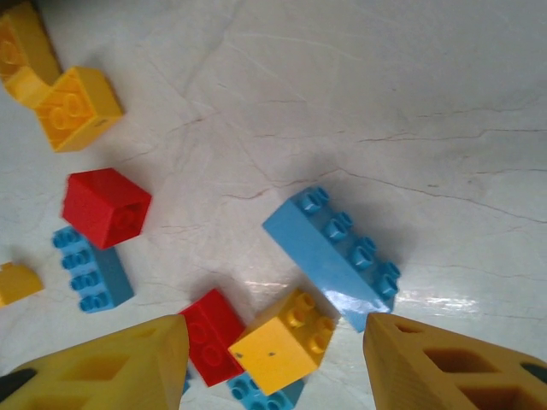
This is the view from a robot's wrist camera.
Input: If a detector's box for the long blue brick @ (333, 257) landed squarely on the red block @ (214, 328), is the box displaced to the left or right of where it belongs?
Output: left
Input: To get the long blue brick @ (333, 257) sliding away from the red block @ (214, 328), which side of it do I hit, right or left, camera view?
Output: left
